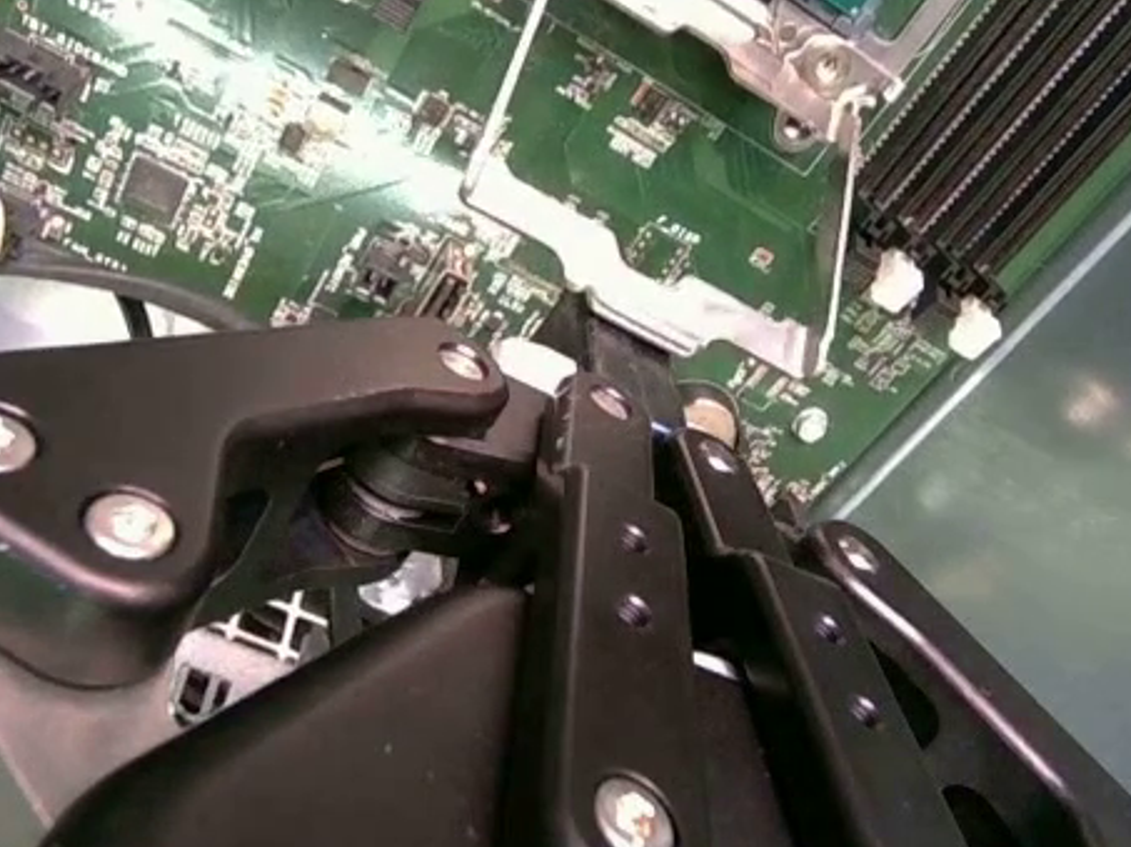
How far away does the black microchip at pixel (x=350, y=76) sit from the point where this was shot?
18.0 cm

